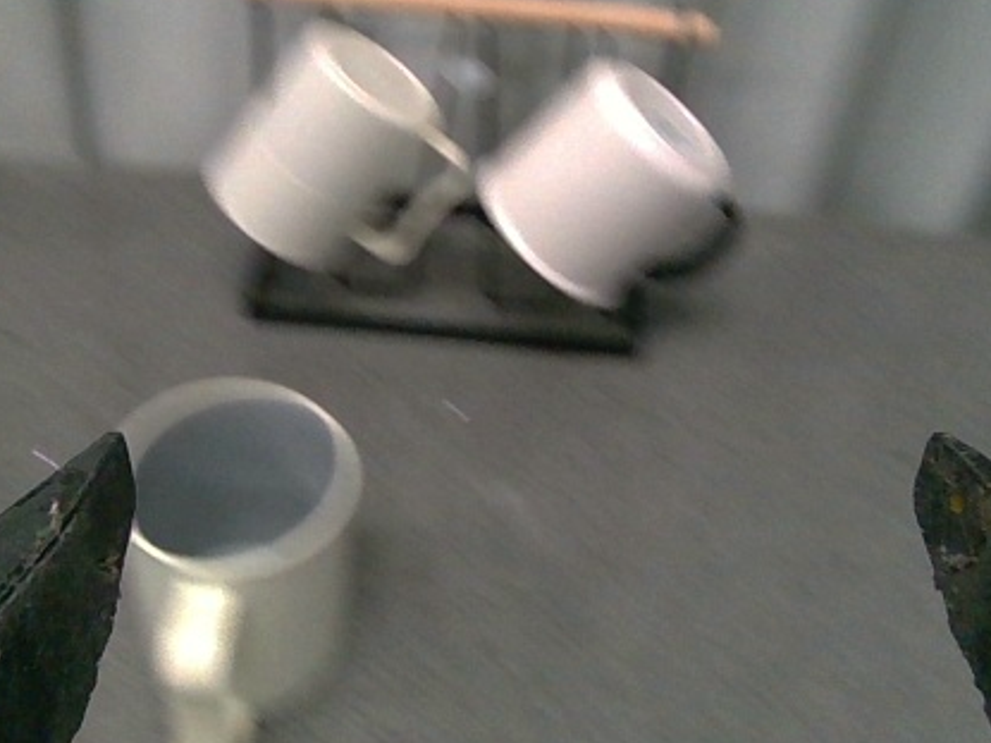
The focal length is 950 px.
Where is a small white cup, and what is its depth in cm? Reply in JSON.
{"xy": [318, 149], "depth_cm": 45.3}
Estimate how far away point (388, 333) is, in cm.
53.8
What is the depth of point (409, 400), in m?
0.50
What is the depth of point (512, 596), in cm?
40.2
